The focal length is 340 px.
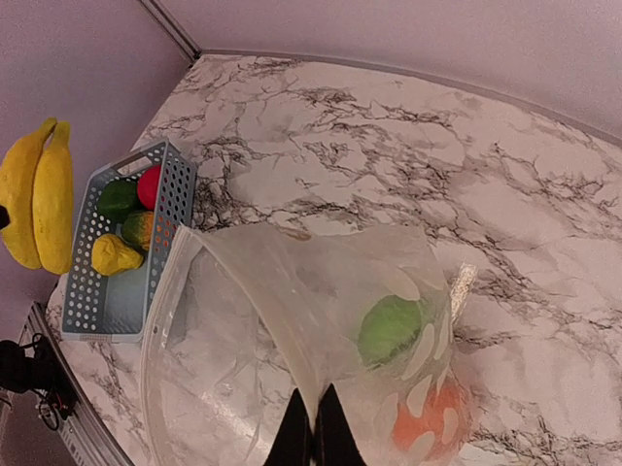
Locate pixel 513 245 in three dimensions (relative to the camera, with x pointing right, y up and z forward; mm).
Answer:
(222, -16, 306)

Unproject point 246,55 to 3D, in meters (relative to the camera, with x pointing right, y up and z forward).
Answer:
(-0.113, 0.350, 0.605)

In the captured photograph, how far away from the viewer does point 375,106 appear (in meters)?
0.44

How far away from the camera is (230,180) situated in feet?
1.60

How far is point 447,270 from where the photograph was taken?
0.33 meters

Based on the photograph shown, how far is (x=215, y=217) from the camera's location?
47.1 cm

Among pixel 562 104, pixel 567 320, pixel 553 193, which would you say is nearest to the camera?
pixel 567 320

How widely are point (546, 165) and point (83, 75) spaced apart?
82.5cm

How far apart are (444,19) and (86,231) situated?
628mm

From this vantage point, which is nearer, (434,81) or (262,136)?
(434,81)

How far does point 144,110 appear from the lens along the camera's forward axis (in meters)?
0.71

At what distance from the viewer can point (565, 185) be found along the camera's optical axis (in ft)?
0.99

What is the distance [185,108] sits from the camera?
614mm

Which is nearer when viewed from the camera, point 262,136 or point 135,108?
point 262,136

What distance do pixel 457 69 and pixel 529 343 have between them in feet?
1.19

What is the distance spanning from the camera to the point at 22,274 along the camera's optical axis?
1.914 feet

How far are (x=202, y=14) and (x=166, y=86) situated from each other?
0.728 ft
